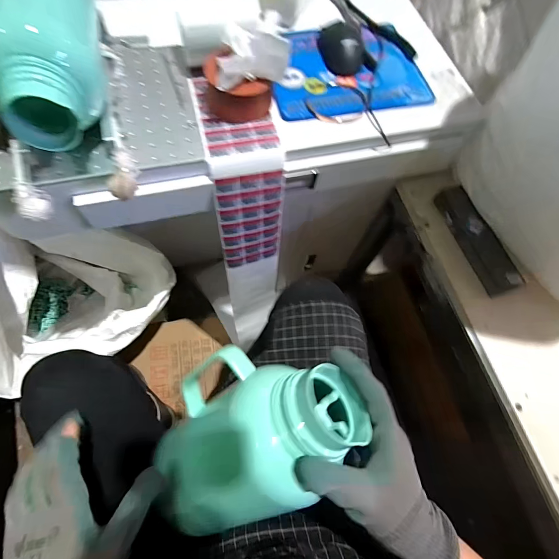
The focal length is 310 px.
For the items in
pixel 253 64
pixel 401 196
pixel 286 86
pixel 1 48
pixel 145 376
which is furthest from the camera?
pixel 145 376

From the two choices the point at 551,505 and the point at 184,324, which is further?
the point at 184,324

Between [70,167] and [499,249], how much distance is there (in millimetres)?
662

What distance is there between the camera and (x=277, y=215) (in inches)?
21.53

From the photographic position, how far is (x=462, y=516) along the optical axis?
2.290 feet

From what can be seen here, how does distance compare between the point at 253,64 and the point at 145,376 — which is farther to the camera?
the point at 145,376

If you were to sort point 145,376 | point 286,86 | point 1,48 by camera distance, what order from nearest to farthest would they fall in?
point 1,48 → point 286,86 → point 145,376

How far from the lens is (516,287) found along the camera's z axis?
522 mm

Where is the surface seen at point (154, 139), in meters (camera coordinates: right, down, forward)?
(-0.177, -0.193, 0.438)

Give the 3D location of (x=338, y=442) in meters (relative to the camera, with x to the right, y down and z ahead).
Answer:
(0.047, 0.133, 0.245)

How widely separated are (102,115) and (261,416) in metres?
0.42

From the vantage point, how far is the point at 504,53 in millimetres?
750

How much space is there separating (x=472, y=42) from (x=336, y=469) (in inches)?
37.44

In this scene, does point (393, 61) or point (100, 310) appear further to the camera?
point (100, 310)

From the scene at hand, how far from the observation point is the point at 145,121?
0.45 meters

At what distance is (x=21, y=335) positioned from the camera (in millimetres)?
786

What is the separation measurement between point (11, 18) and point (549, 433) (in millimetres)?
993

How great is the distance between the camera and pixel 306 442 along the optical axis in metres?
0.24

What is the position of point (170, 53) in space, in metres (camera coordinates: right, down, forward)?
(-0.176, -0.354, 0.509)

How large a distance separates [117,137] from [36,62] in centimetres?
9.8

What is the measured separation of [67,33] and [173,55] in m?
0.18

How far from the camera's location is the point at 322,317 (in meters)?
0.43

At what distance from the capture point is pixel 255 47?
0.41 meters
